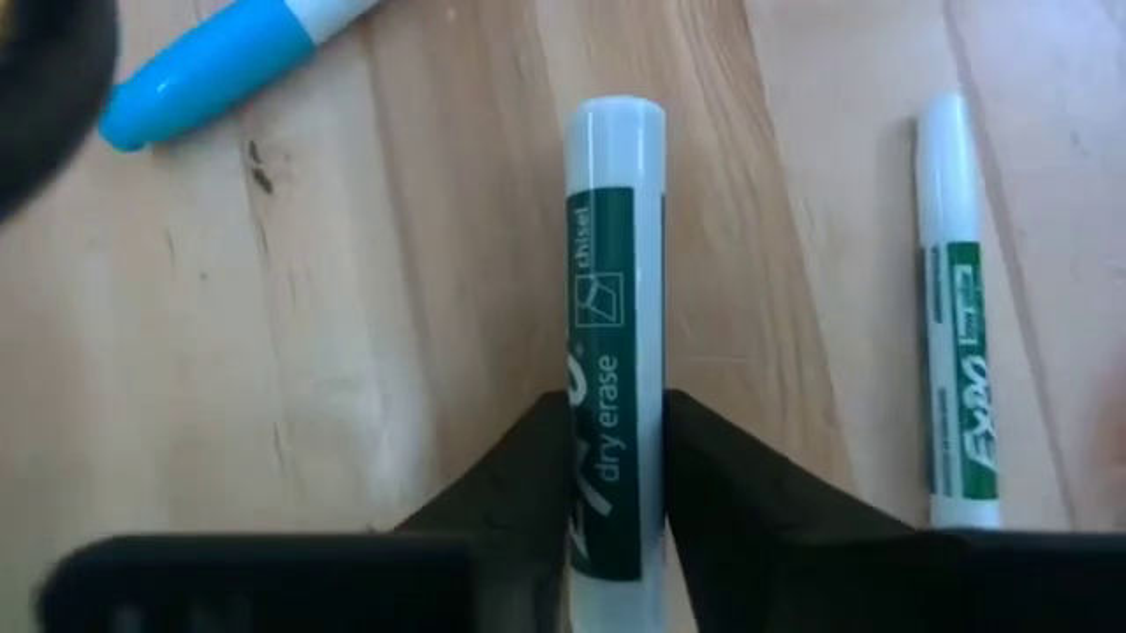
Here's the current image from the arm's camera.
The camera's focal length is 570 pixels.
What's the overall length of the green label @ 614,264? Answer: 59 mm
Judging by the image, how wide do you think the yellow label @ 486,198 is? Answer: Not in view
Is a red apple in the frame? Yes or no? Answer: No
